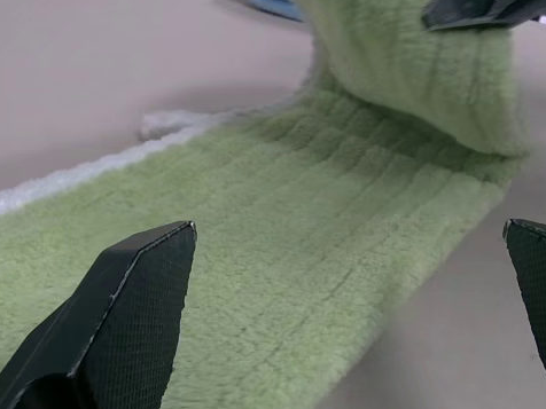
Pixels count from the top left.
[request] Tell me how far into the scene the spot at pixel (365, 209) sits, measured from the camera. I need it in millimetres.
[reply] About 167 mm
[request] Tell me how far into the scene the spot at pixel (78, 241) sits, measured from the camera. I need it in millimetres.
[reply] About 147 mm
[request] Tell me how far into the scene the spot at pixel (359, 323) sits, measured from the camera. I need it in millimetres.
[reply] About 129 mm
[request] Tell me how far into the scene the spot at pixel (407, 235) sits, measured from the camera. I need it in millimetres.
[reply] About 157 mm
